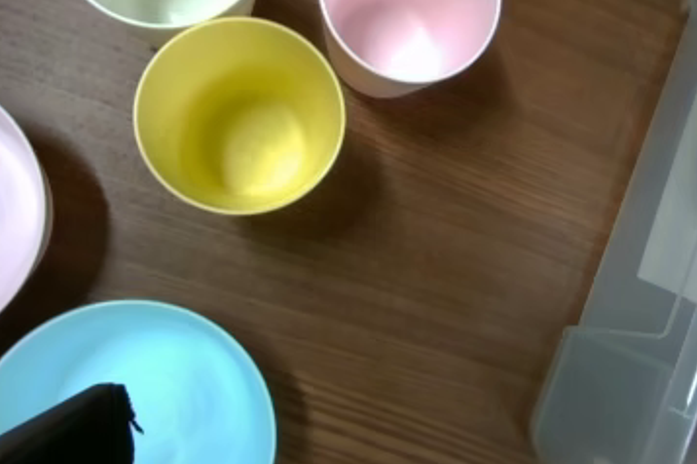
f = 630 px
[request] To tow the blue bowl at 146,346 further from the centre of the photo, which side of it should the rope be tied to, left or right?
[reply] left
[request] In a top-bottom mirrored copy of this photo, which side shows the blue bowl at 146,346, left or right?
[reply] left
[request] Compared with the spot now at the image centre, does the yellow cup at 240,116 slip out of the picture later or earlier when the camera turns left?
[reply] later
